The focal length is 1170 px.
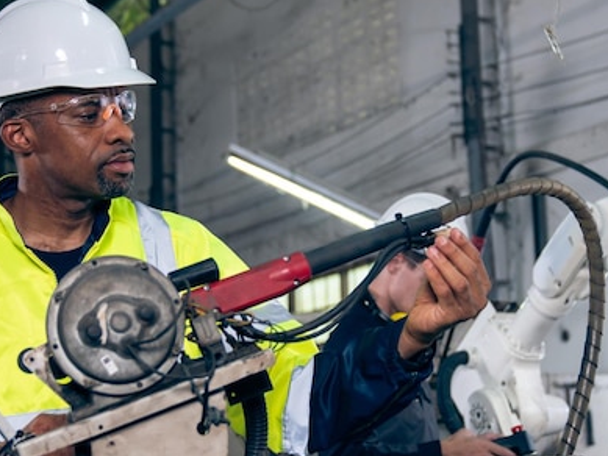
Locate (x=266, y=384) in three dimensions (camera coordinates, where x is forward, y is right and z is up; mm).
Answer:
(1330, -43, -178)

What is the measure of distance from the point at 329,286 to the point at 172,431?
5.31 metres

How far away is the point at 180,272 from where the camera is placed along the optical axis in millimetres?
1324

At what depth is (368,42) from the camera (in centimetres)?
656

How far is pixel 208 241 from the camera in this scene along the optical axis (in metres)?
1.83

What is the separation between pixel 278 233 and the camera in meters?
7.30

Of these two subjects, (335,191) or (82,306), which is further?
(335,191)

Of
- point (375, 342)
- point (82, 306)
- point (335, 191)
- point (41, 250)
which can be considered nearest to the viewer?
point (82, 306)

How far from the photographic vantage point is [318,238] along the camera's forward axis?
687 cm

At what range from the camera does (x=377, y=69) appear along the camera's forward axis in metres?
6.51

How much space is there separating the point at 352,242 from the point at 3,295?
0.55 m

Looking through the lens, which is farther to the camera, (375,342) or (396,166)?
(396,166)

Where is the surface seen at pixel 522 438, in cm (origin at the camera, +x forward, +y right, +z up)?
(250, 47, -45)

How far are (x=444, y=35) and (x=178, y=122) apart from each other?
125 inches

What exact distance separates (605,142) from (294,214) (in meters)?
2.53

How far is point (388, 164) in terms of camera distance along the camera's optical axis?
6336mm

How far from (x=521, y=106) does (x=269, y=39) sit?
2.42 m

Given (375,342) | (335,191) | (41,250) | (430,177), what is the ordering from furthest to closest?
(430,177)
(335,191)
(41,250)
(375,342)

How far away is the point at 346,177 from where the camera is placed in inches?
262

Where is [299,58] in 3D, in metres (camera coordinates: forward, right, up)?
(7.18, -0.03, 1.03)

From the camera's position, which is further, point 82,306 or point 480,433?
point 480,433

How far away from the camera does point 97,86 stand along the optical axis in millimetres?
1710

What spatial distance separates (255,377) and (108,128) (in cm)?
56
